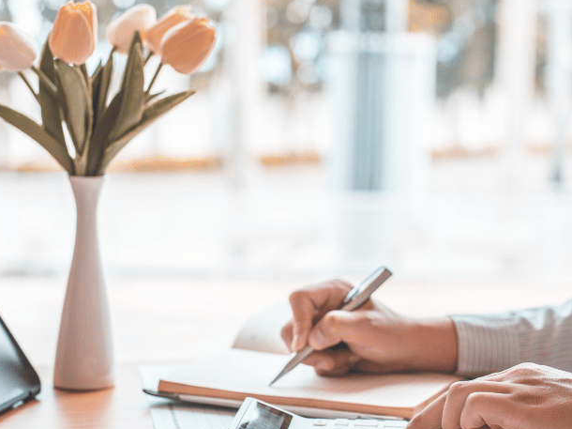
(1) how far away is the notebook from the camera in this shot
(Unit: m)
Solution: around 0.923 metres
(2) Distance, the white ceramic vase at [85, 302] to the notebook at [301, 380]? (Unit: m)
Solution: around 0.172 metres
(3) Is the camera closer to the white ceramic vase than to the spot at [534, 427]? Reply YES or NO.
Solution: NO
